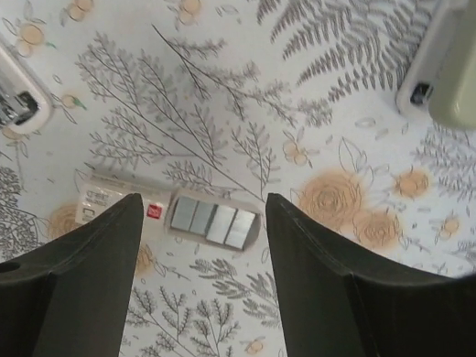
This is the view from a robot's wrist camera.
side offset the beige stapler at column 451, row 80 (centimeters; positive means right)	+12.2
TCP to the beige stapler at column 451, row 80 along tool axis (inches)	2.4
